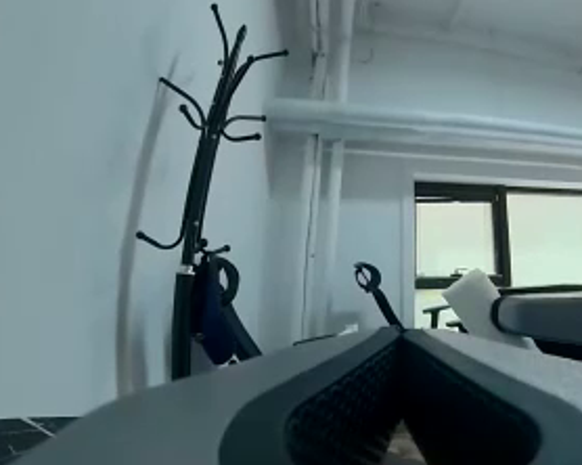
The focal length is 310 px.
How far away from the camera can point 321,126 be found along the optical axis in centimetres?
217.0

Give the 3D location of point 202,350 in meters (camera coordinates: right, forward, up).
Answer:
(-0.271, 0.973, -0.348)

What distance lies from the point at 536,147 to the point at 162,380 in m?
2.724

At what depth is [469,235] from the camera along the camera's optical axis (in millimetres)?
2556

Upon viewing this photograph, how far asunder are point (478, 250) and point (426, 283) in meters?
0.613

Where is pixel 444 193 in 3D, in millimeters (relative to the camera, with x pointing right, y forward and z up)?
(1352, 2562, 325)

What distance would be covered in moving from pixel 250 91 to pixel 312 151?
2.409 ft

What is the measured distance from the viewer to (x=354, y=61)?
7.835ft

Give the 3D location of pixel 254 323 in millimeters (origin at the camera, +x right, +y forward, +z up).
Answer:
(-266, 2297, -631)

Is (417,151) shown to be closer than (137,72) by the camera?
No

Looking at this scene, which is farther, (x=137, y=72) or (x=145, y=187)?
(x=145, y=187)

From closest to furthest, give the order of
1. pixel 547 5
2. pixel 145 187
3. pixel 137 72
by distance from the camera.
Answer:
pixel 137 72 → pixel 145 187 → pixel 547 5

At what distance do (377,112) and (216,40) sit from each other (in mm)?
1171

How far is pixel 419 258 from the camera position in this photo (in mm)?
2593

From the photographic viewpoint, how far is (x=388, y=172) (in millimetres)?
2479

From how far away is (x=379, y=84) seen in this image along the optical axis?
2.320m

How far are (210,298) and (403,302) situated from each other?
1.827 meters

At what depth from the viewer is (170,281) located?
1.154 m

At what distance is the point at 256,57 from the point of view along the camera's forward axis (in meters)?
0.951

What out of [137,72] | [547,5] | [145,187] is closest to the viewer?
[137,72]

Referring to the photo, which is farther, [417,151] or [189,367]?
[417,151]

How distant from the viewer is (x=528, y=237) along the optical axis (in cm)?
242.9

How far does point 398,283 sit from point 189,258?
185.7 cm
